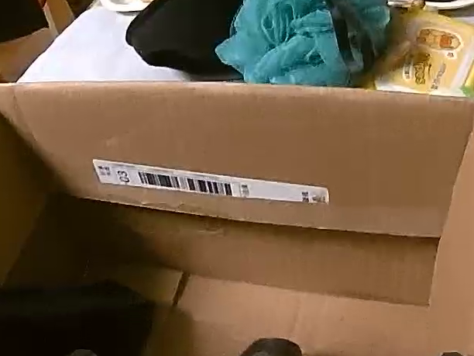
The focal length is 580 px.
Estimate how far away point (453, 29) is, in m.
0.431
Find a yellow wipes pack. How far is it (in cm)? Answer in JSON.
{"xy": [441, 50], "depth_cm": 42.0}
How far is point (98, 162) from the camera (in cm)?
29.9
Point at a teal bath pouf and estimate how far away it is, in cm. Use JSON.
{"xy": [309, 19], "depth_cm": 37.3}
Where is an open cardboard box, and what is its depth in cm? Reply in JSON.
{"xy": [231, 139], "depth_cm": 26.2}
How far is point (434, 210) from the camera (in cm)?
25.8
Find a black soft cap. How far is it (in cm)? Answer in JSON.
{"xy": [200, 7], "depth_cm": 42.6}
